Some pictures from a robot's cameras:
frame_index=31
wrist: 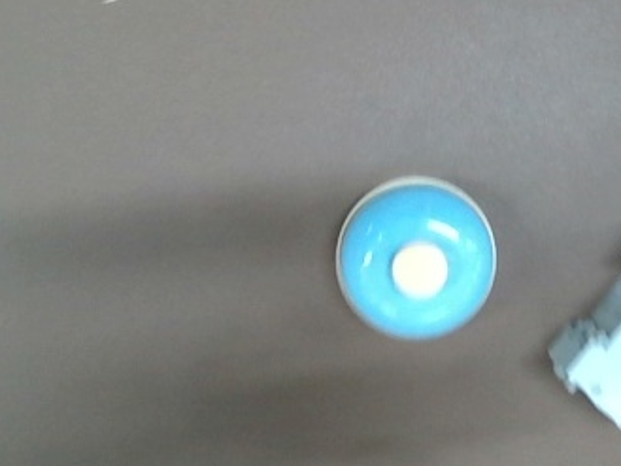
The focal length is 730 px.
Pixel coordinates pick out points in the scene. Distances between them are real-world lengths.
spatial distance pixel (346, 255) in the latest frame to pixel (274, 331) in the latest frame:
5 cm.
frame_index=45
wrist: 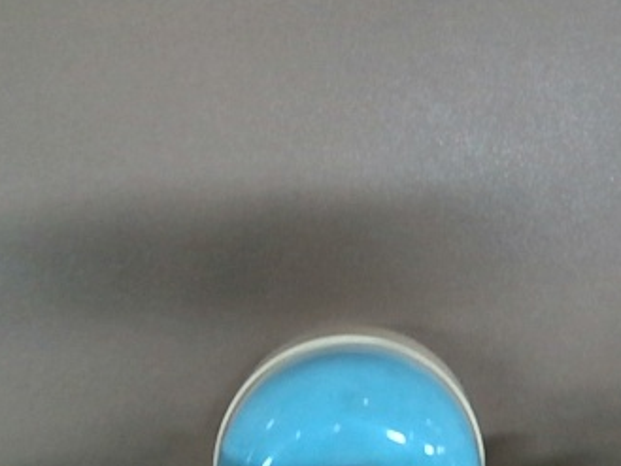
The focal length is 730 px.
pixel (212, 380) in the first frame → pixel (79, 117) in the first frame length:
12 cm.
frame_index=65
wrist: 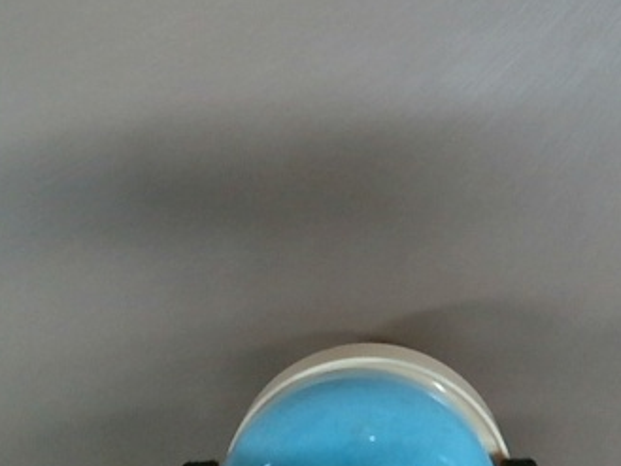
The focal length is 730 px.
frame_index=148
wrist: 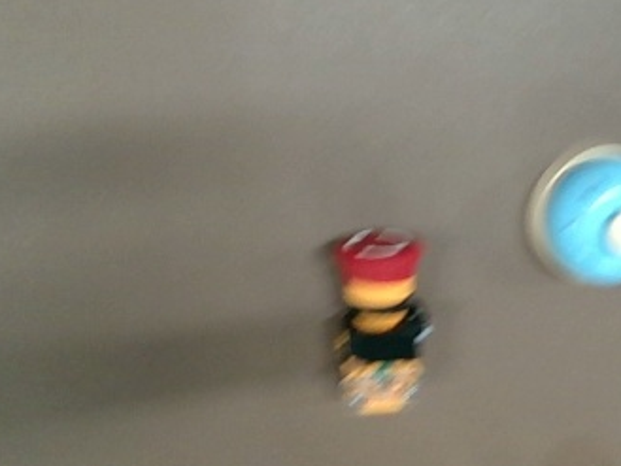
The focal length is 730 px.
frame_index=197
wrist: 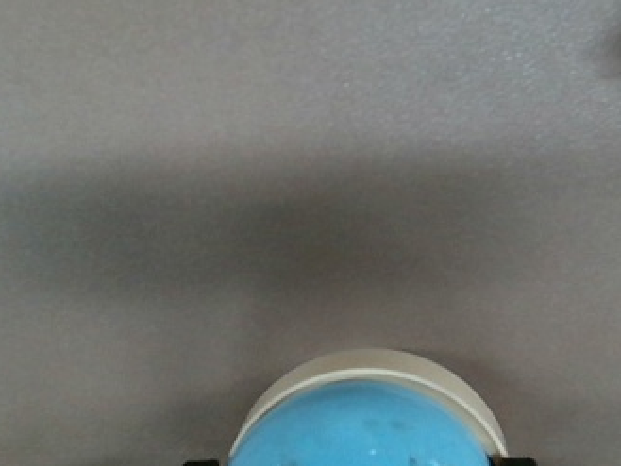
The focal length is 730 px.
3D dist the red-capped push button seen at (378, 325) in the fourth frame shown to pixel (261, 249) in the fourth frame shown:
6 cm.
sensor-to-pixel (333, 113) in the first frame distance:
30 cm.
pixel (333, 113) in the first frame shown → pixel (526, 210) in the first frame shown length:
9 cm.
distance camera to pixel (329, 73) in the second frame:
18 cm.
